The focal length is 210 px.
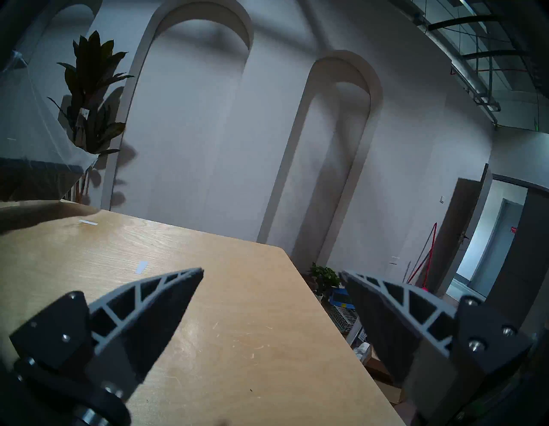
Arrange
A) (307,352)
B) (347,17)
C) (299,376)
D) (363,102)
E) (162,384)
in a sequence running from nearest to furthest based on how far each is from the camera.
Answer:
(162,384) → (299,376) → (307,352) → (347,17) → (363,102)

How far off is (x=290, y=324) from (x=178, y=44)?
2.035 metres

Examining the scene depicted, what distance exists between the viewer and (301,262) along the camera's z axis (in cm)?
228.1

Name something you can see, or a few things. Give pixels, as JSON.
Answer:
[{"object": "wrapping", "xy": [29, 118]}]

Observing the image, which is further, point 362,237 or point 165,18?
point 362,237

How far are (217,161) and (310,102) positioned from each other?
1022 mm

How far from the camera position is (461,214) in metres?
2.682

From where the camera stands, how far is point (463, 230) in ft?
8.425

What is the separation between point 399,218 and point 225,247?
2.282 m

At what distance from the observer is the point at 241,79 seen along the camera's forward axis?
1640 mm

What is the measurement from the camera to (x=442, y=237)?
2790 mm

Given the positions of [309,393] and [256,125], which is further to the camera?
[256,125]

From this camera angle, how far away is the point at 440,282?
8.948 feet

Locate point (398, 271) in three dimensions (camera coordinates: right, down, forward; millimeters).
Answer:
(1764, 821, 2746)

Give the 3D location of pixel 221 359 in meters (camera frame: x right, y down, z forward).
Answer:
(-0.064, 0.189, 0.248)

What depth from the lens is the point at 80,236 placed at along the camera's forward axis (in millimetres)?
373

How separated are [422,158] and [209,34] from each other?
7.872 ft

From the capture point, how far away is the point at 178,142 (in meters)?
1.653
